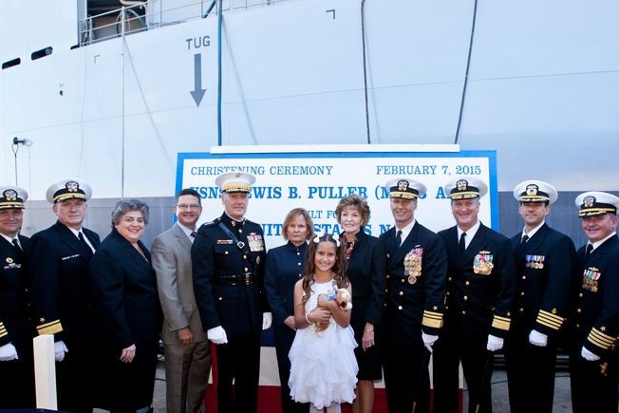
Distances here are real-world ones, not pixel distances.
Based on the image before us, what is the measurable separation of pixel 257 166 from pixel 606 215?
247 cm

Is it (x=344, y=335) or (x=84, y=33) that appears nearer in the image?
(x=344, y=335)

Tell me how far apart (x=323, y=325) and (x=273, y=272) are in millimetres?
488

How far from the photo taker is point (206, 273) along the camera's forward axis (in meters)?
3.11

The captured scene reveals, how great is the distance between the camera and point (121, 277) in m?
3.03

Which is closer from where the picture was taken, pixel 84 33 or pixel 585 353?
pixel 585 353

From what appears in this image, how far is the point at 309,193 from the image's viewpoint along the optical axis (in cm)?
419

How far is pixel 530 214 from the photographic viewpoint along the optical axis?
10.7ft

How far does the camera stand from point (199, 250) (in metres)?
3.13

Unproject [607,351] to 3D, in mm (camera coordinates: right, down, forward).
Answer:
(1607, 787, 2815)

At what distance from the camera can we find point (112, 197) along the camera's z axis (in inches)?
333

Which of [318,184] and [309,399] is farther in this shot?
[318,184]

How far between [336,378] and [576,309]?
58.7 inches

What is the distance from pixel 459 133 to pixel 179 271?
4.10 m

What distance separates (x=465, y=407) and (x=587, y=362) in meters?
1.40

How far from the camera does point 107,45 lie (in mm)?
8549

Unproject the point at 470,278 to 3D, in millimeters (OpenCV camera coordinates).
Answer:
(969, 439, 3155)

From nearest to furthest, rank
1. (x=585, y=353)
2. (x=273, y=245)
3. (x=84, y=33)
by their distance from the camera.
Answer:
(x=585, y=353), (x=273, y=245), (x=84, y=33)

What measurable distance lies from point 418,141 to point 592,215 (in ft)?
11.4

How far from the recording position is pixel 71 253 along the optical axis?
3.07m

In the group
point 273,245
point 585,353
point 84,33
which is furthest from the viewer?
point 84,33

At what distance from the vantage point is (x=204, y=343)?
3.32 meters

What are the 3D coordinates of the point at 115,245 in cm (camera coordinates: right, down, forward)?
(-116, 24, 311)
